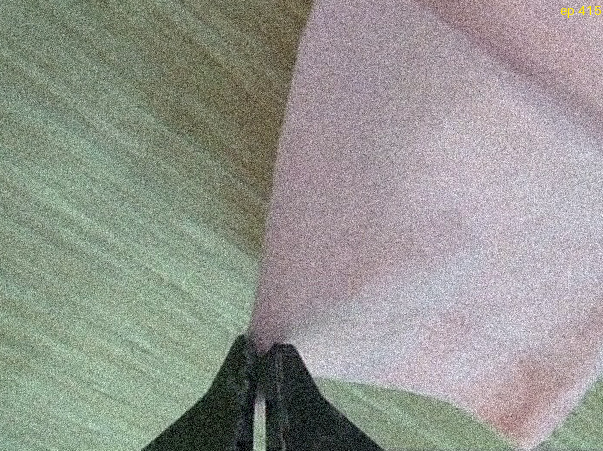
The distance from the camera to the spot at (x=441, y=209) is 20.4 centimeters.
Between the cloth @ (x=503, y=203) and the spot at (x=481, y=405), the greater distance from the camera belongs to the spot at (x=481, y=405).
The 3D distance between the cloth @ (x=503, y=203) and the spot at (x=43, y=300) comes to 14.3 centimeters.
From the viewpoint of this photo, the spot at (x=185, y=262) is 20.5 centimeters away.
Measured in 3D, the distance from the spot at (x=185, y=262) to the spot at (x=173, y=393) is 5.3 centimeters.
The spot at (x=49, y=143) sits 18.2 centimeters from the camera.
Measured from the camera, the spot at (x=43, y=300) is 20.4 centimeters away.
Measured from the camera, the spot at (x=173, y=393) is 22.9 centimeters away.
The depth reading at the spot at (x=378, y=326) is 21.7 centimeters.
